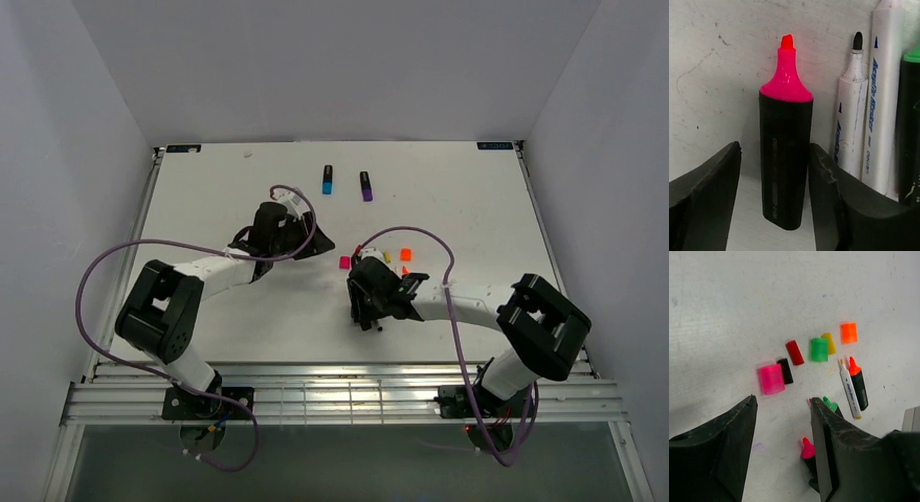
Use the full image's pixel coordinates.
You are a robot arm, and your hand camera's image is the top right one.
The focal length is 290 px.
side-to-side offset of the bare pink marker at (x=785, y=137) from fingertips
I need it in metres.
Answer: right 0.006 meters
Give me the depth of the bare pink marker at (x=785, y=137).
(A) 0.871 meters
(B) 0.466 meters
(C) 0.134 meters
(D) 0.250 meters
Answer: (C)
